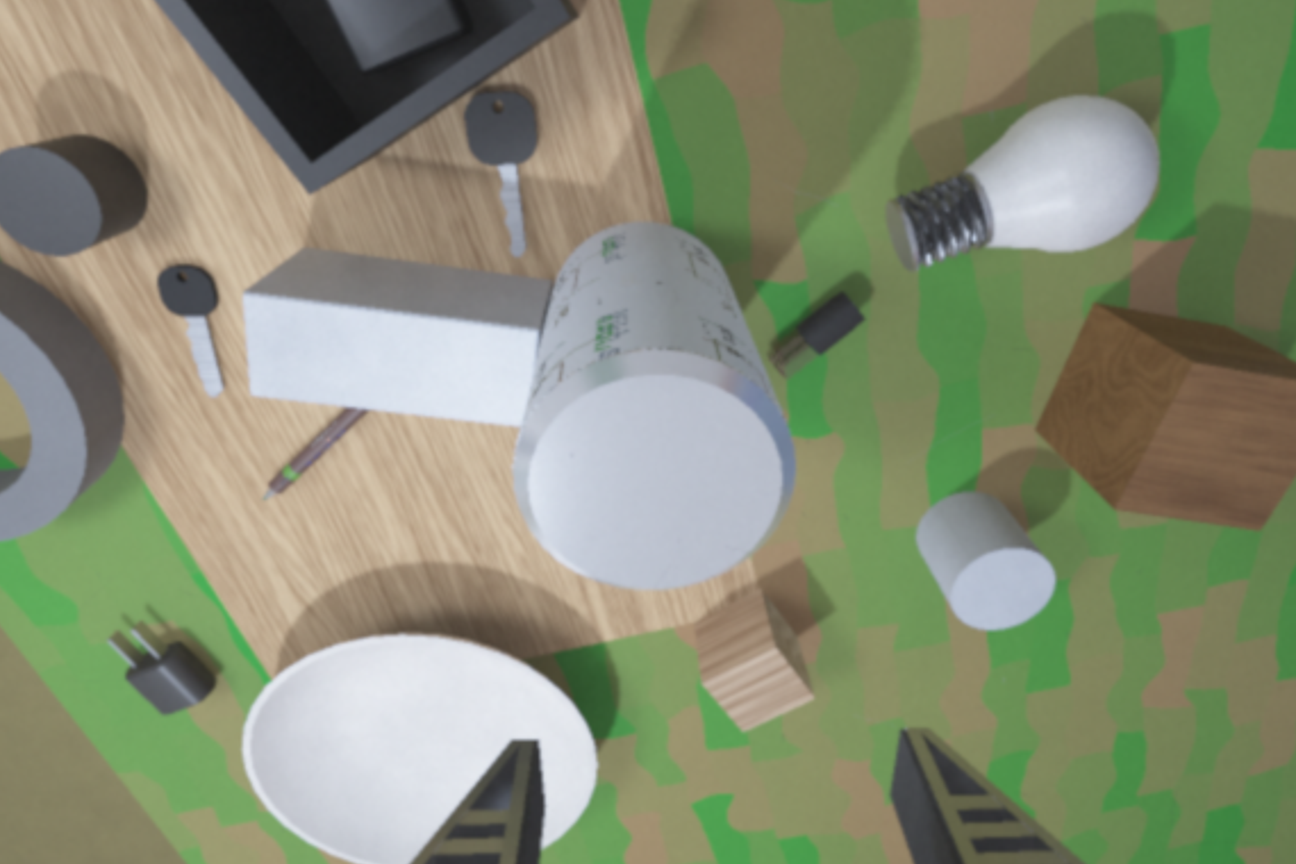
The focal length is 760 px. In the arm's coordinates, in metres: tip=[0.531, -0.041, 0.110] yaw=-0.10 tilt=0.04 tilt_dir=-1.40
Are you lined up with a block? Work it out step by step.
Block: pixel (396, 335)
Where the gripper would land: (679, 471)
Offset right in the picture ≈ -0.082 m
Offset up in the picture ≈ 0.007 m
Picture right, in the arm's axes = (cos(yaw), sin(yaw)) = (cos(-0.10), sin(-0.10)) = (0.995, -0.100)
Picture up, in the arm's axes = (-sin(yaw), cos(yaw)) = (0.100, 0.995)
Move = offset right * picture right + offset up * picture up = -0.082 * (0.995, -0.100) + 0.007 * (0.100, 0.995) = (-0.081, 0.015) m
Goal = tip + move = (0.531, -0.041) + (-0.081, 0.015) = (0.450, -0.026) m
Length of the move = sqrt((-0.081)^2 + 0.015^2) = 0.082 m
Lined up (within 0.02 m)? 0.082 >= 0.02, so no
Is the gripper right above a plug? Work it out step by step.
Plug: pixel (815, 335)
Where the gripper would land: (679, 471)
Offset right in the picture ≈ 0.057 m
Offset up in the picture ≈ -0.013 m (as if seen from straight overhead; perspective puts the point's pixel above the landing spot)
Picture right, in the arm's axes = (cos(yaw), sin(yaw)) = (cos(-0.10), sin(-0.10)) = (0.995, -0.100)
Picture up, in the arm's axes = (-sin(yaw), cos(yaw)) = (0.100, 0.995)
Move = offset right * picture right + offset up * picture up = 0.057 * (0.995, -0.100) + (-0.013) * (0.100, 0.995) = (0.055, -0.019) m
Goal = tip + move = (0.531, -0.041) + (0.055, -0.019) = (0.586, -0.060) m
Length of the move = sqrt(0.055^2 + (-0.019)^2) = 0.058 m
Lined up (within 0.02 m)? 0.058 >= 0.02, so no
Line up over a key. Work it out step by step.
Key: pixel (503, 148)
Where the gripper would land: (679, 471)
Offset right in the picture ≈ -0.051 m
Offset up in the picture ≈ 0.054 m
Picture right, in the arm's axes = (cos(yaw), sin(yaw)) = (cos(-0.10), sin(-0.10)) = (0.995, -0.100)
Picture up, in the arm's axes = (-sin(yaw), cos(yaw)) = (0.100, 0.995)
Move = offset right * picture right + offset up * picture up = -0.051 * (0.995, -0.100) + 0.054 * (0.100, 0.995) = (-0.045, 0.059) m
Goal = tip + move = (0.531, -0.041) + (-0.045, 0.059) = (0.486, 0.018) m
Length of the move = sqrt((-0.045)^2 + 0.059^2) = 0.074 m
Lined up already (within 0.02 m)? 0.074 >= 0.02, so no
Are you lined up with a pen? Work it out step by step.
Pen: pixel (314, 451)
Where the gripper would land: (679, 471)
Offset right in the picture ≈ -0.135 m
Offset up in the picture ≈ -0.058 m (as if seen from straight overhead; perspective puts the point's pixel above the landing spot)
Picture right, in the arm's axes = (cos(yaw), sin(yaw)) = (cos(-0.10), sin(-0.10)) = (0.995, -0.100)
Picture up, in the arm's axes = (-sin(yaw), cos(yaw)) = (0.100, 0.995)
Move = offset right * picture right + offset up * picture up = -0.135 * (0.995, -0.100) + (-0.058) * (0.100, 0.995) = (-0.140, -0.044) m
Goal = tip + move = (0.531, -0.041) + (-0.140, -0.044) = (0.391, -0.085) m
Length of the move = sqrt((-0.140)^2 + (-0.044)^2) = 0.147 m
Lined up (within 0.02 m)? 0.147 >= 0.02, so no
